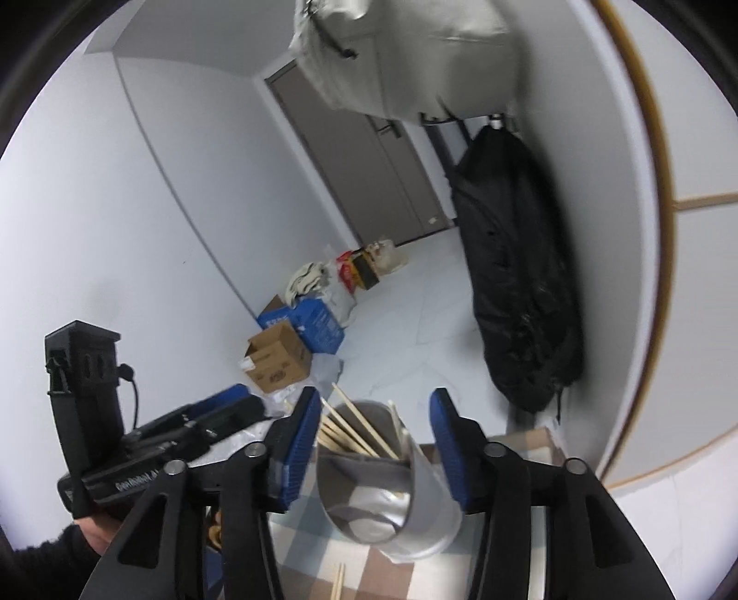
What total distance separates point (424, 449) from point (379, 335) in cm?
110.8

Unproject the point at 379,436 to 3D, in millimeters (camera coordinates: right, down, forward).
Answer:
(2, 108, 250)

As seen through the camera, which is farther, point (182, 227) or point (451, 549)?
point (182, 227)

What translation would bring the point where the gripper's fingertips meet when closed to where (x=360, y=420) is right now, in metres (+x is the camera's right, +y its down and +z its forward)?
(-0.016, 0.054, 0.120)

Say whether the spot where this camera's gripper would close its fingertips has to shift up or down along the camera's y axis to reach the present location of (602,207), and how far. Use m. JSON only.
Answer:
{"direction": "up", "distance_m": 0.133}

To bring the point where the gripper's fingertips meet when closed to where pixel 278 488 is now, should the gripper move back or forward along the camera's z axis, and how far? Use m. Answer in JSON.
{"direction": "back", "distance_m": 0.063}

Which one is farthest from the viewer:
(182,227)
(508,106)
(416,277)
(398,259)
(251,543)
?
(398,259)

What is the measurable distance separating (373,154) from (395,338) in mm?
1630

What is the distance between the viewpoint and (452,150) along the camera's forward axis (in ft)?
6.134

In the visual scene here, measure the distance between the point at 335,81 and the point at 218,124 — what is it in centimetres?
184.9

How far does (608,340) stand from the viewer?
0.244 meters

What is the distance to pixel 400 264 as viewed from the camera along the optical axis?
2089 mm

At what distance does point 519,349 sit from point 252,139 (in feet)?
7.180

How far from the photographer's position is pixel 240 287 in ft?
4.496

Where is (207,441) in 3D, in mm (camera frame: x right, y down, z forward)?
(-98, 70, 133)

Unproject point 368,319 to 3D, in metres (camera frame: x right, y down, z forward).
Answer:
(-0.051, -0.008, 1.673)

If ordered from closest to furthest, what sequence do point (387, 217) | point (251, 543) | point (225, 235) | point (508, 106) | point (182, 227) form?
point (251, 543) < point (508, 106) < point (182, 227) < point (225, 235) < point (387, 217)

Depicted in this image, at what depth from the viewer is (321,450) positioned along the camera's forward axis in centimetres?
25.8

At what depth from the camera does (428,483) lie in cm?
21.3

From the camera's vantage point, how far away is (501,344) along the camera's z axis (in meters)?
0.387

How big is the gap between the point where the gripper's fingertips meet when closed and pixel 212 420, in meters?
0.102

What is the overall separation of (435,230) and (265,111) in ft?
6.144

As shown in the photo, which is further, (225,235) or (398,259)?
(398,259)

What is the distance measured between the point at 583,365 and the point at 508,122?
38.9 cm

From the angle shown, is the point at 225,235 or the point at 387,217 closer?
the point at 225,235

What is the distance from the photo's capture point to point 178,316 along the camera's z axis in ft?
3.305

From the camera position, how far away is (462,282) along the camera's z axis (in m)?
1.526
